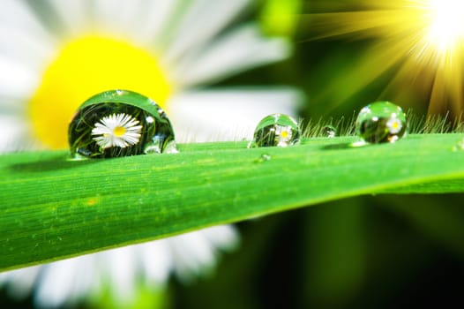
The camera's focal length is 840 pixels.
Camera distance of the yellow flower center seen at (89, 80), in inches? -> About 2.3in.
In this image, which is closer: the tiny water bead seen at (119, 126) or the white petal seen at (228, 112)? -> The tiny water bead.
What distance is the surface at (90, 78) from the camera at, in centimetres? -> About 5.9cm.
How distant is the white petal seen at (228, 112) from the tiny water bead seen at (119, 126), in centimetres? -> About 3.3cm.
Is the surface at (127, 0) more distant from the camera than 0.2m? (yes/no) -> No.
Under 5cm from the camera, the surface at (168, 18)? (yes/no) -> No.
